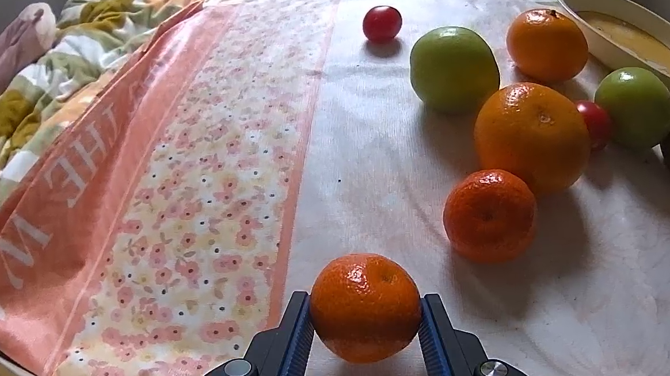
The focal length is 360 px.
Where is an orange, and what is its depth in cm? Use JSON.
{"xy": [363, 296], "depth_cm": 10.1}
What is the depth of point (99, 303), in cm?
13.9
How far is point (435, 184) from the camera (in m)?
0.17
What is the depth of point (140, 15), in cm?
73.6
